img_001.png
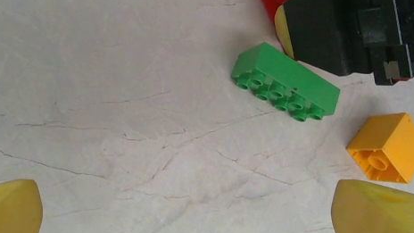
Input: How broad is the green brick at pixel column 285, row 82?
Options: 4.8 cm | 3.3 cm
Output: 3.3 cm
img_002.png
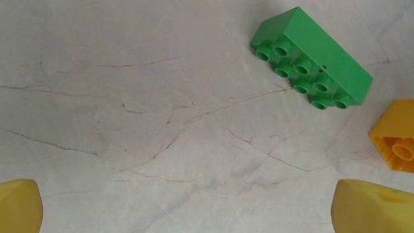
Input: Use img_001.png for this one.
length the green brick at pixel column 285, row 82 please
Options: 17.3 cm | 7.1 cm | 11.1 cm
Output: 7.1 cm
